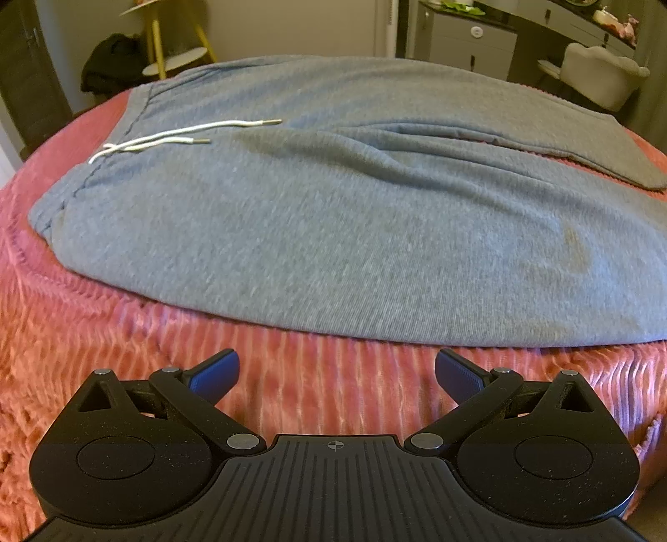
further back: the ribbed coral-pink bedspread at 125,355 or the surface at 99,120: The surface at 99,120.
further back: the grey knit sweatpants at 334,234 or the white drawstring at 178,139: The white drawstring.
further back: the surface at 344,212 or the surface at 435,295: The surface at 344,212.
